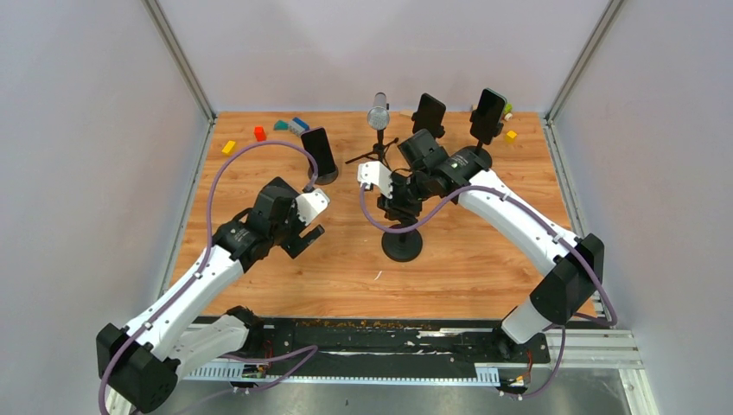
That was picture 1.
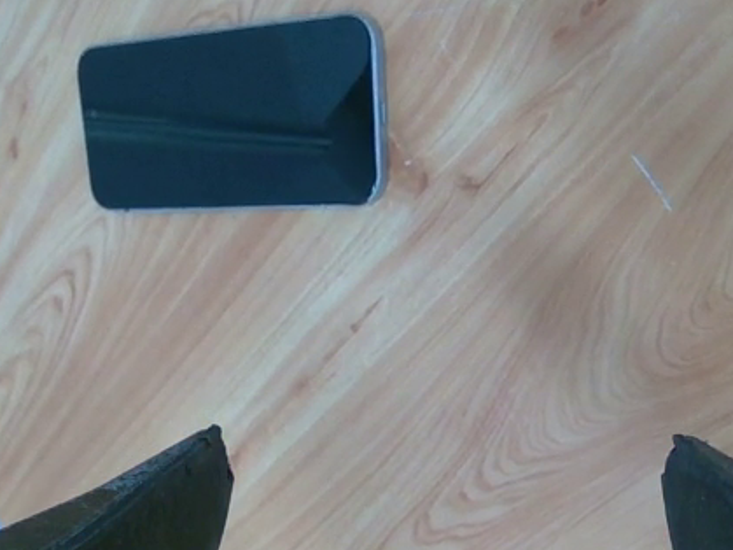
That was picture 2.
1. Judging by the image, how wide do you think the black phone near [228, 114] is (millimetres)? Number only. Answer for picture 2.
69
